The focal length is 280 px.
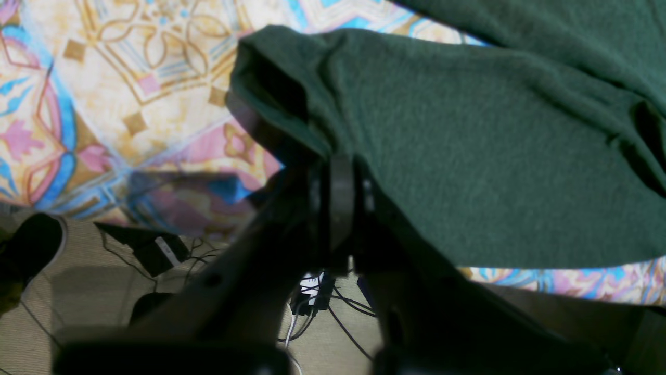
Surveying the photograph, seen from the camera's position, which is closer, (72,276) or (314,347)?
(72,276)

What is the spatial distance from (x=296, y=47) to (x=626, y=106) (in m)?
0.222

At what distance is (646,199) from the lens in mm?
207

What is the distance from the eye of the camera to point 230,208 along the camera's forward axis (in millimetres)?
131

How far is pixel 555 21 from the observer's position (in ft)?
0.527

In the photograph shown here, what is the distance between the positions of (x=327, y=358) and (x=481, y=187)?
1072 millimetres

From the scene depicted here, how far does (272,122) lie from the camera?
4.51 inches

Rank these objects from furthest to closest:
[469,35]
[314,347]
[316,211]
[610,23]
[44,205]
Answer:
[314,347], [610,23], [469,35], [44,205], [316,211]

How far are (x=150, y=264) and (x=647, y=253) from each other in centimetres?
95.6

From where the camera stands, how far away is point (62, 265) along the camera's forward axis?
2.475ft

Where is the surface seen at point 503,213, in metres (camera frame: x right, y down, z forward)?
(0.102, 0.014, 0.173)

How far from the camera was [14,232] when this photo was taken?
0.700 metres

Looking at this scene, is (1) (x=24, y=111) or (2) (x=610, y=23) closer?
(1) (x=24, y=111)

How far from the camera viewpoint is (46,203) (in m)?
0.114

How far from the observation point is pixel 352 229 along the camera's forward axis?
97 mm

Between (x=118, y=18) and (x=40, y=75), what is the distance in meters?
0.037

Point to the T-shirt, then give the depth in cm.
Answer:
(468, 155), 16.0 cm

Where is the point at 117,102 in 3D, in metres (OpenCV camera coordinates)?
(-0.089, -0.036, 0.113)
